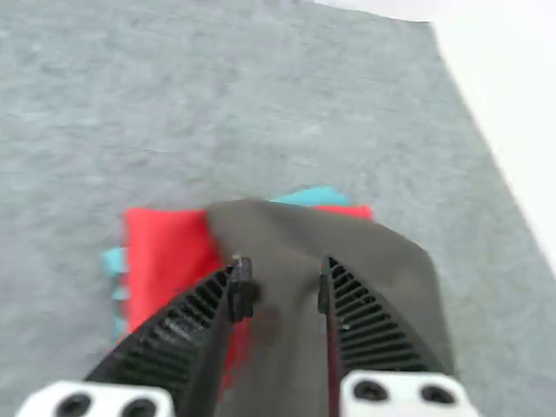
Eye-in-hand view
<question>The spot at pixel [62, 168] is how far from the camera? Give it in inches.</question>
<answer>Somewhere near 8.9in.</answer>
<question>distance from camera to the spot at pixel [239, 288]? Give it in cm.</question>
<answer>The spot at pixel [239, 288] sits about 12.0cm away.</answer>
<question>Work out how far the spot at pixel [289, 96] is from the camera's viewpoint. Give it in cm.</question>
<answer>It's 34.1cm away.</answer>
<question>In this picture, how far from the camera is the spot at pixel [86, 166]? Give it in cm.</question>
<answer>Around 23.3cm.</answer>
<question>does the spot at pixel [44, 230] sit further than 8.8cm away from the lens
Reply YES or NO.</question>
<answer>YES.</answer>
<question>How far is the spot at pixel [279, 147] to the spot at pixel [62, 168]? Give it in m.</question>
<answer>Around 0.155m.</answer>
